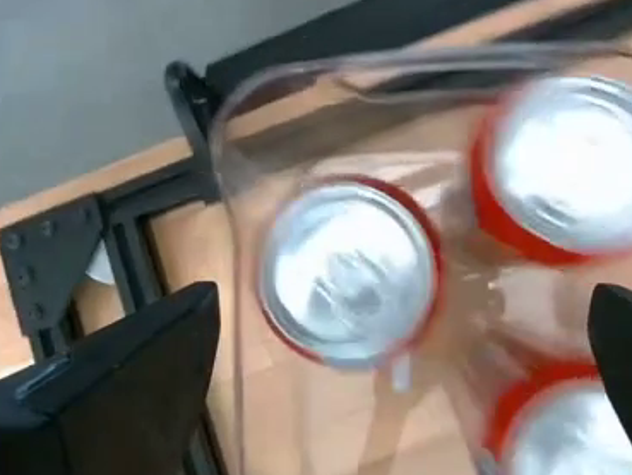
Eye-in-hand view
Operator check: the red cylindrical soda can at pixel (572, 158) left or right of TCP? right
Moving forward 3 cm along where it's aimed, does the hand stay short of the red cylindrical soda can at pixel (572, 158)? yep
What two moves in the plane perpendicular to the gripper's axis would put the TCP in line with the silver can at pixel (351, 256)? left by 0.5 cm, down by 2.6 cm
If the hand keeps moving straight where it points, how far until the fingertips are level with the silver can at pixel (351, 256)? about 8.4 cm
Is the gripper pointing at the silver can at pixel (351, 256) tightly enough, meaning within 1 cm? nope
